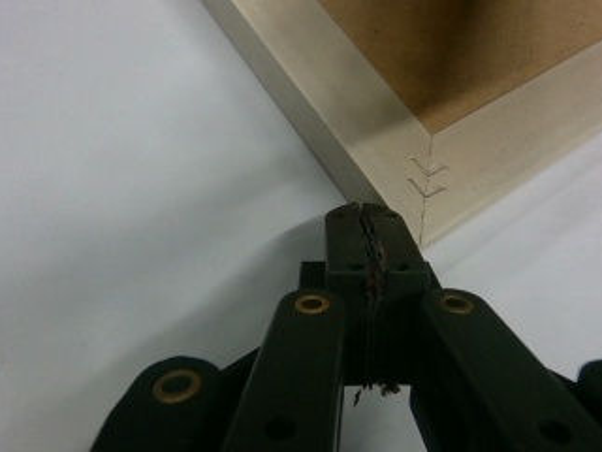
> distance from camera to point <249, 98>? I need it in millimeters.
134 mm.
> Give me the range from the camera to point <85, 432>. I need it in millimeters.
97 mm.
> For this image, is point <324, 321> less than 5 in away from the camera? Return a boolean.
True
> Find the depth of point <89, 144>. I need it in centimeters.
12.3 cm.
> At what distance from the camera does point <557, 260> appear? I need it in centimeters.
11.8 cm.
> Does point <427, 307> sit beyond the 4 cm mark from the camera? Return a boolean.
True
